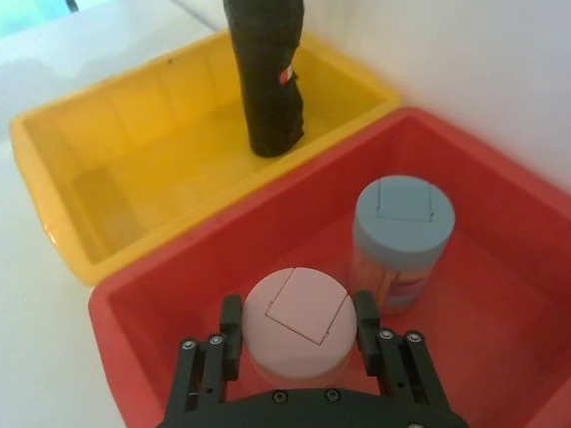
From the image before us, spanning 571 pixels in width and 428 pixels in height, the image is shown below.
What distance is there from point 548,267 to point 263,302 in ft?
0.595

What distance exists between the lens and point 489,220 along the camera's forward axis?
25.7 centimetres

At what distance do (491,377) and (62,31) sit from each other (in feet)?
2.007

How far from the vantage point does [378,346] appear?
0.488 ft

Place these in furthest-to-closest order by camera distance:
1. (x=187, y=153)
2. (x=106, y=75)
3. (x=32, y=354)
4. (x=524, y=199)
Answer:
1. (x=106, y=75)
2. (x=187, y=153)
3. (x=32, y=354)
4. (x=524, y=199)

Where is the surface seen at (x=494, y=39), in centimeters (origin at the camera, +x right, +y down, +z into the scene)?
(12.1, -10.1, 22.8)

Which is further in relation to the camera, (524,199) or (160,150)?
(160,150)

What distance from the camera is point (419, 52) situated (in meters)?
0.273

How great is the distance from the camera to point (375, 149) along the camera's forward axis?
10.57 inches

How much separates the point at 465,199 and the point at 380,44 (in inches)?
5.19

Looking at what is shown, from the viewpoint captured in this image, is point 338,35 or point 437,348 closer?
point 437,348

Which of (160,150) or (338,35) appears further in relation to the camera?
(160,150)

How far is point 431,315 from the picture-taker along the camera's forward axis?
0.823 feet

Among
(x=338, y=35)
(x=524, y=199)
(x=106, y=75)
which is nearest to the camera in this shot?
(x=524, y=199)

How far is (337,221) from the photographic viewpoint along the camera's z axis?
11.73 inches

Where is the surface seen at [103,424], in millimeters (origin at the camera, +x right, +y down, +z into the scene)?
(-107, 124, 224)

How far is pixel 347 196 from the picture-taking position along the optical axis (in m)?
0.284

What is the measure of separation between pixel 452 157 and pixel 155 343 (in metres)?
0.221

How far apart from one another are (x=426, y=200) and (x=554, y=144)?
9.5 cm

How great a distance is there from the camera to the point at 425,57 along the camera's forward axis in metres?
0.271

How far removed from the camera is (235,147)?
357 millimetres

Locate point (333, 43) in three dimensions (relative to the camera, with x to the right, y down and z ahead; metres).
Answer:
(0.041, -0.146, 0.337)
